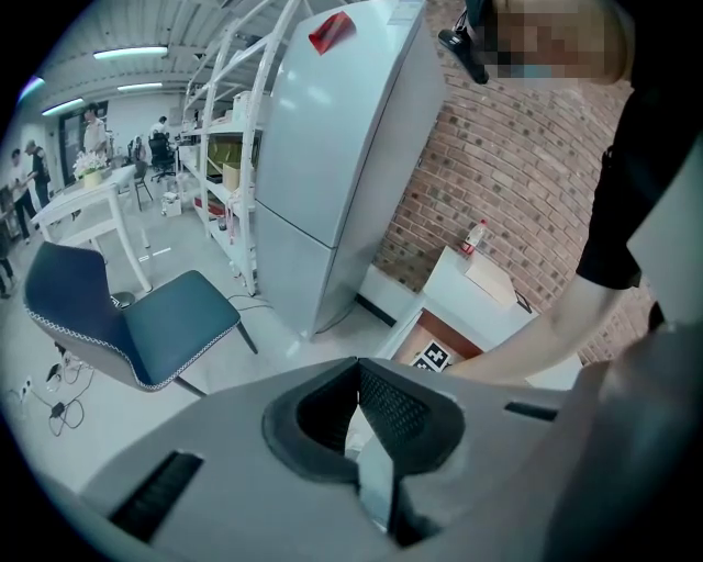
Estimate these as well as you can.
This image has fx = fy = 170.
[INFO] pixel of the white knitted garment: Not in this picture.
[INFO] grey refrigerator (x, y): (x=339, y=142)
